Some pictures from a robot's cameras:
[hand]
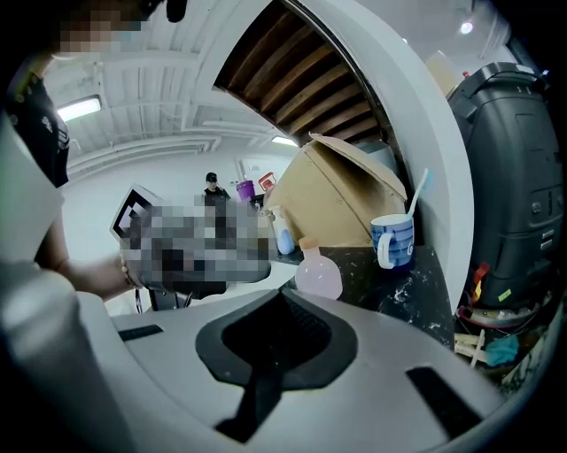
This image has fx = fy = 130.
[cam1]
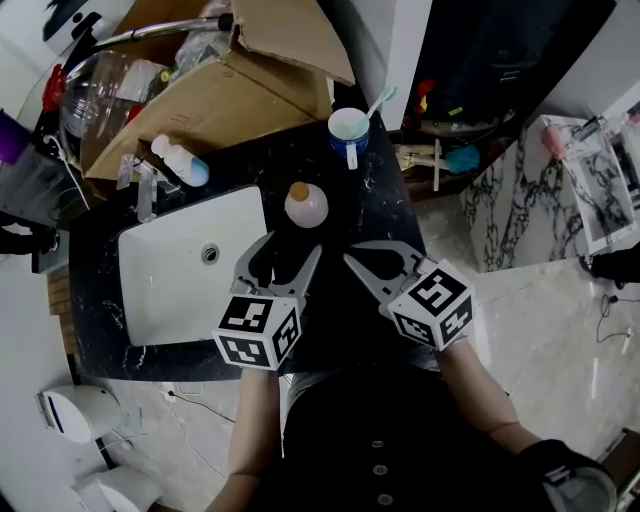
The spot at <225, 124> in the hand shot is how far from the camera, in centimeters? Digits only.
185.1
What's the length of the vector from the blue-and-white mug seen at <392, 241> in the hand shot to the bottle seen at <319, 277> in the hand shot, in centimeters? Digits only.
13.3
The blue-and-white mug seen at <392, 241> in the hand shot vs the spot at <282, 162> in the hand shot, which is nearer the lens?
blue-and-white mug seen at <392, 241> in the hand shot
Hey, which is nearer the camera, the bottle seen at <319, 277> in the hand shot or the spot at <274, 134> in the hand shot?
bottle seen at <319, 277> in the hand shot
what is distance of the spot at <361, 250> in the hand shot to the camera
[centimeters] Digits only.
32.1
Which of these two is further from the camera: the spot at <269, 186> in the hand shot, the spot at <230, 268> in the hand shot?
spot at <269, 186> in the hand shot
